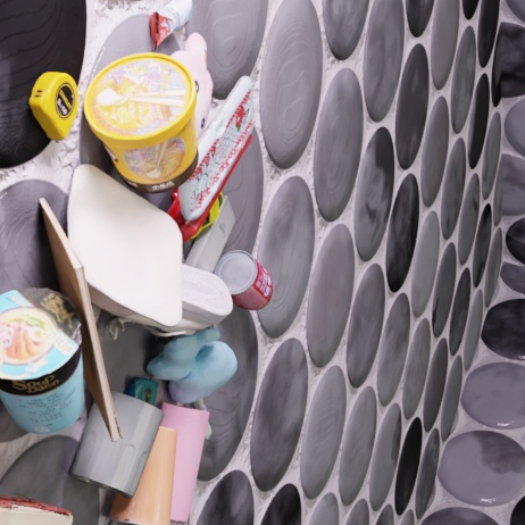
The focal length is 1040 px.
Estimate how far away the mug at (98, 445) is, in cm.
121.4
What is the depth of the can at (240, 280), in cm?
149.1
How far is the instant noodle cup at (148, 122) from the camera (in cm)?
112.6
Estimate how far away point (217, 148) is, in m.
1.238
